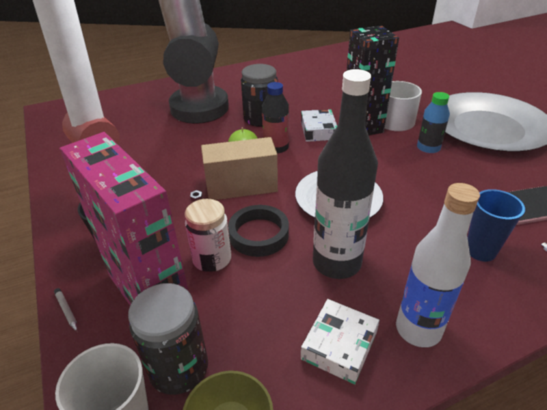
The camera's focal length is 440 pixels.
* **nearest pick (the spot at pixel <377, 195>, the box near <318, 124>):** the spot at pixel <377, 195>
* **the pen near <65, 309> distance to camera:** 61.5 cm
* **lens-to-jar near <169, 337> distance:** 45.6 cm
* **the bottle near <438, 270> distance from viewpoint:** 48.2 cm
* **the spot at pixel <244, 128> observed depth:** 99.8 cm
* **far object the spot at pixel <33, 236> vs the spot at pixel <260, 398>:** the spot at pixel <33, 236>
* **the spot at pixel <195, 143> depth value:** 95.1 cm
* **measured depth of the spot at pixel <310, 301>:** 62.8 cm
